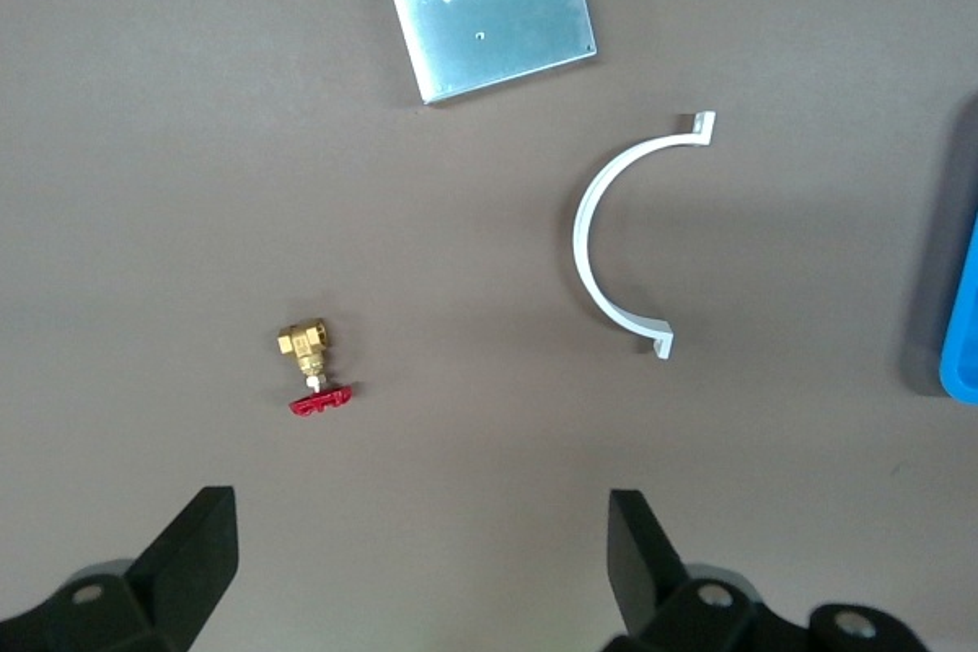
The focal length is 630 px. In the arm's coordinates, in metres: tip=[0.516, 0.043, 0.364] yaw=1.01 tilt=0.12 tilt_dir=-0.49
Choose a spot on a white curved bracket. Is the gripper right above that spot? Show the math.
White curved bracket: at (654, 328)
Where the gripper would land: (445, 270)
Error right in the image ≈ 0.171 m
Error up in the image ≈ -0.048 m
Image right, in the arm's axes = (cos(yaw), sin(yaw)) = (cos(1.01), sin(1.01)) = (0.532, 0.847)
Image up, in the arm's axes = (-sin(yaw), cos(yaw)) = (-0.847, 0.532)
Move = error right × image right + error up × image up = 0.171 × (0.532, 0.847) + (-0.048) × (-0.847, 0.532) = (0.132, 0.119) m
Target = tip + move = (0.516, 0.043) + (0.132, 0.119) = (0.648, 0.162) m
Length of the move = √(0.132² + 0.119²) = 0.178 m
Lined up (within 0.02 m)? 0.178 ≥ 0.02, so no
